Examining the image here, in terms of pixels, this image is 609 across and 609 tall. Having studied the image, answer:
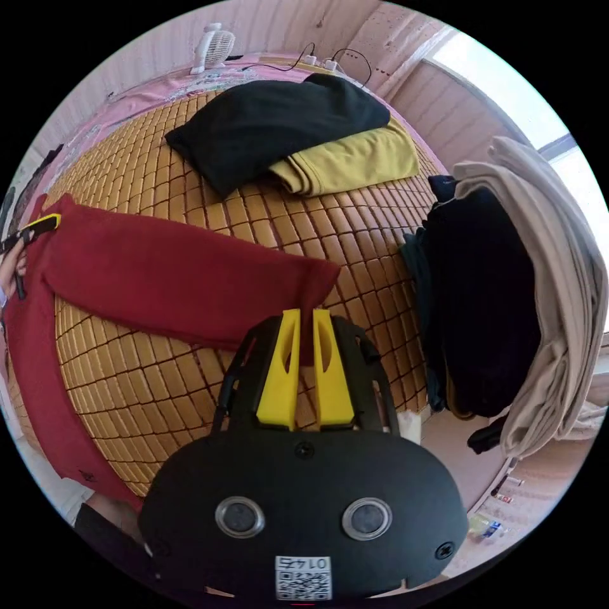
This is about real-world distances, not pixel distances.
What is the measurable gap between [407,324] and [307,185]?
220 millimetres

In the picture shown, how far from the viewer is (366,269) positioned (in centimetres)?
21.4

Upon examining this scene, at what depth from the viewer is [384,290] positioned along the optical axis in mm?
217

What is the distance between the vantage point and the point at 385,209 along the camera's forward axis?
0.237 metres

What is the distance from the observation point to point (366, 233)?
22.0 cm

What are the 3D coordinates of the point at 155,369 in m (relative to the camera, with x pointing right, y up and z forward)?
(-0.164, -0.064, 0.147)

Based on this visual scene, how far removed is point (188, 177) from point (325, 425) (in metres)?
0.304

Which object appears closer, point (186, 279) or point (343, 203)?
point (186, 279)

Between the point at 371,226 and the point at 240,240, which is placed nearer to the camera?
the point at 240,240

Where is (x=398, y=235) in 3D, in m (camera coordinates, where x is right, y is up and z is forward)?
(0.140, 0.114, 0.236)

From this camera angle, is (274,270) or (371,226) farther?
(371,226)

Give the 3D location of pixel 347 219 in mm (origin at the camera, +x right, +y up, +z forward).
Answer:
(55, 120, 216)

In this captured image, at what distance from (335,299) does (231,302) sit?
4.45 inches

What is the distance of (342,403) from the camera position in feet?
0.207

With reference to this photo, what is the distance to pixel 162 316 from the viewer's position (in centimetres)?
15.0

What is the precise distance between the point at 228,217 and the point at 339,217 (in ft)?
0.457

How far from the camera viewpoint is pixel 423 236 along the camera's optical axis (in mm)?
194

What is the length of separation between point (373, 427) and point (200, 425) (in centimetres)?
19.3

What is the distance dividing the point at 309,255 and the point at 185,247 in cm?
13.8

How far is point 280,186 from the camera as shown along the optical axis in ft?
0.652

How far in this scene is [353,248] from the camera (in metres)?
0.212
